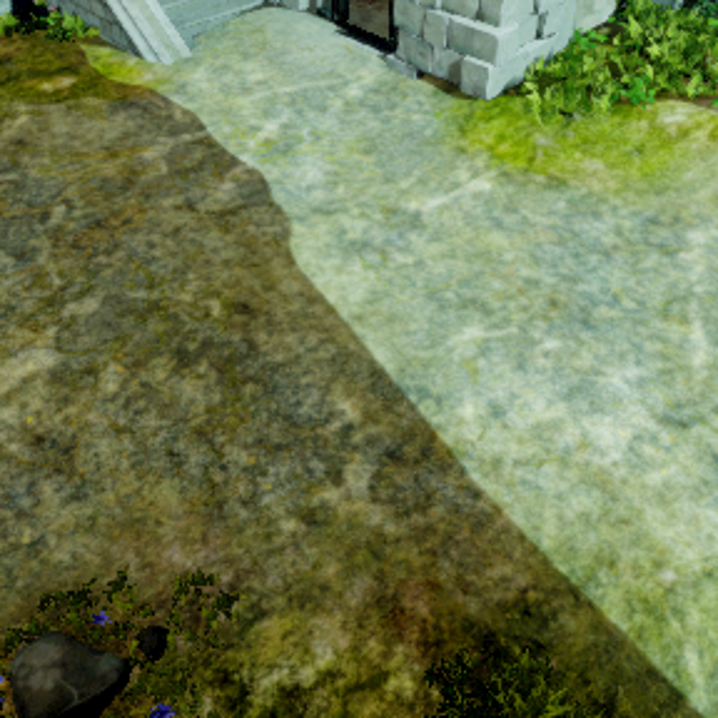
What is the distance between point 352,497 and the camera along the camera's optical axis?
6.26m

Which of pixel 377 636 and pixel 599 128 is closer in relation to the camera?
pixel 377 636

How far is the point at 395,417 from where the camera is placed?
672cm

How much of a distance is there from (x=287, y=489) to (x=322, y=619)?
3.64ft

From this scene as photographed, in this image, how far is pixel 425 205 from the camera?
868 centimetres

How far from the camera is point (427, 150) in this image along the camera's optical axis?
946 centimetres

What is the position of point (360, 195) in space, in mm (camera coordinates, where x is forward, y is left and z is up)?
(8810, -28, 1863)

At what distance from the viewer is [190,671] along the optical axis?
210 inches

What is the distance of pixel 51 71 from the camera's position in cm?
1084

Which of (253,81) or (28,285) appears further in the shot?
(253,81)

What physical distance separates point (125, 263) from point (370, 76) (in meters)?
4.74

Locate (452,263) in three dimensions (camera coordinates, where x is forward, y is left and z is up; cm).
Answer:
(800, -96, 100)

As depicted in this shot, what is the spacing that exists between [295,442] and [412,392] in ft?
3.54

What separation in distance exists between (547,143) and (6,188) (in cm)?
629

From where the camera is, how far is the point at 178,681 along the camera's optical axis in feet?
17.0

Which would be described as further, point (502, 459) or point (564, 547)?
point (502, 459)

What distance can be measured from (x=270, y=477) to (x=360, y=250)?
276cm

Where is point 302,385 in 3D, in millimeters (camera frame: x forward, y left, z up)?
(6947, 468, -191)

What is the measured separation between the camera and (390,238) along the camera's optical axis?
27.2 feet

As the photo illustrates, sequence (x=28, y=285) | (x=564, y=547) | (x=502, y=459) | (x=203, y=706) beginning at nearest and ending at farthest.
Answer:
(x=203, y=706) → (x=564, y=547) → (x=502, y=459) → (x=28, y=285)

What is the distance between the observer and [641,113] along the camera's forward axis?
963 cm

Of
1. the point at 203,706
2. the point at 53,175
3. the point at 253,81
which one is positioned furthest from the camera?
the point at 253,81

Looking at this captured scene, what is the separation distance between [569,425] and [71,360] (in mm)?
4311
